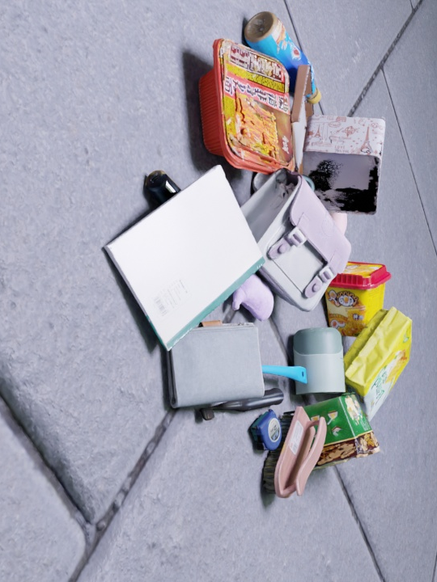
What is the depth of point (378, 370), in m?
1.322
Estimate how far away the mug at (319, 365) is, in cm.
124.2
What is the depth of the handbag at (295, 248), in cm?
112.6
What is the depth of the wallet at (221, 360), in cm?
95.2
